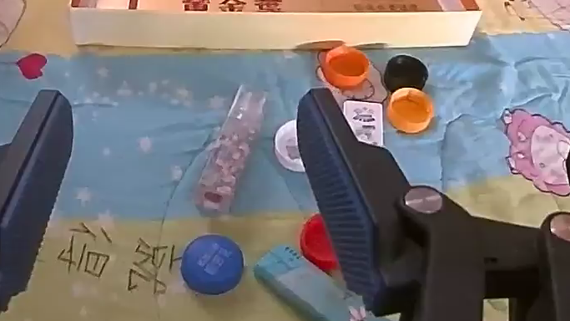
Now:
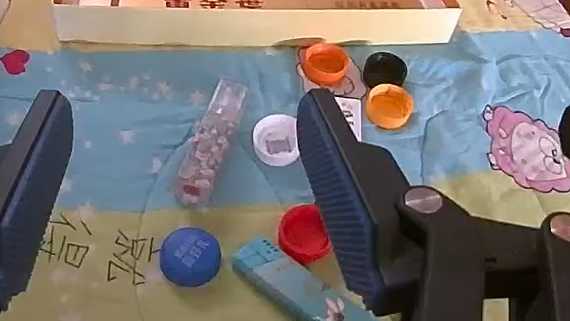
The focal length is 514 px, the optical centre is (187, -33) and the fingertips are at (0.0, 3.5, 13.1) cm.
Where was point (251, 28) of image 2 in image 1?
[270, 31]
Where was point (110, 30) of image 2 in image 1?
[128, 34]
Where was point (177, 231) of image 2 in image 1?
[198, 240]
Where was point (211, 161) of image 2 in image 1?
[232, 168]
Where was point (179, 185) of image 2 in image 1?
[200, 193]
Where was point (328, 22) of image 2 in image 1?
[347, 25]
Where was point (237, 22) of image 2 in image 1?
[255, 26]
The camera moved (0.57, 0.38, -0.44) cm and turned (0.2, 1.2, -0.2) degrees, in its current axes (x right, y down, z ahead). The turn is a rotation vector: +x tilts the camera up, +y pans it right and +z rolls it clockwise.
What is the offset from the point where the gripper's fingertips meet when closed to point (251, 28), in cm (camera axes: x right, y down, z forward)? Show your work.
Match in image 1: (270, 31)
Lens distortion: small
With the camera's turn undone = (270, 31) rotated by (-0.2, -1.2, 0.2) degrees = (259, 33)
Shift in x = 259 − 251 = 8 px, too small to triangulate
Depth ≈ 34.9 cm
Right of the camera = (x − centre x) × depth ÷ focal length = (251 − 187) × 34.9 ÷ 514 = 4.3 cm
Down from the camera = (y − centre y) × depth ÷ focal length = (28 − (-33)) × 34.9 ÷ 514 = 4.1 cm
From the fingertips = (right, down, depth) − fingertips = (4.3, 4.1, 34.9) − (0.0, 3.5, 13.1) = (4.3, 0.6, 21.8) cm
Would closing now pinch that exact spot? no
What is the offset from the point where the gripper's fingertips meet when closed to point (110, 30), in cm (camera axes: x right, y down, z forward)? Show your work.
Match in image 1: (128, 34)
Lens distortion: small
With the camera's turn undone = (128, 34) rotated by (-0.2, -1.2, 0.2) degrees = (117, 36)
Shift in x = 117 − 110 = 7 px, too small to triangulate
Depth ≈ 34.8 cm
Right of the camera = (x − centre x) × depth ÷ focal length = (110 − 187) × 34.8 ÷ 514 = -5.2 cm
Down from the camera = (y − centre y) × depth ÷ focal length = (30 − (-33)) × 34.8 ÷ 514 = 4.3 cm
From the fingertips = (right, down, depth) − fingertips = (-5.2, 4.3, 34.8) − (0.0, 3.5, 13.1) = (-5.2, 0.8, 21.7) cm
Would closing now pinch that exact spot? no
